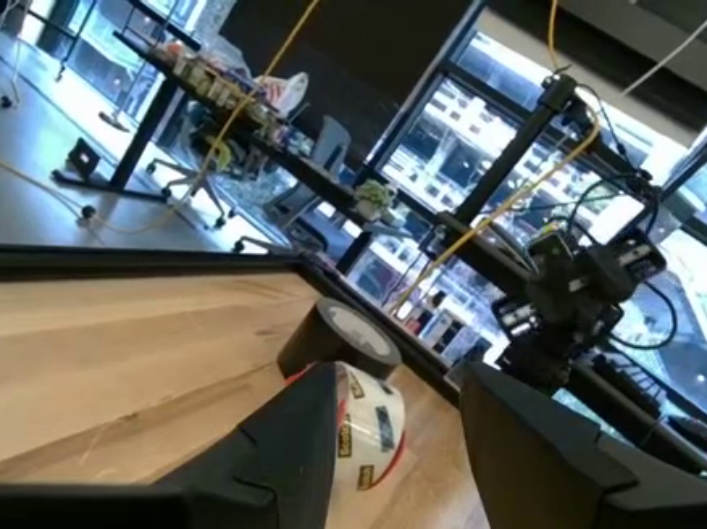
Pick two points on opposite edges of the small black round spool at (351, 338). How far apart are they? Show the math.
Actual size ≈ 11.0 cm
Endpoints: (291, 337), (390, 339)
Size in pixels = √((390 - 291)² + (339 - 337)²) = 99 px
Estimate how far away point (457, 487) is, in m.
0.55
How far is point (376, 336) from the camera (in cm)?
57.1
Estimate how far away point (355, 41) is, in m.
3.76
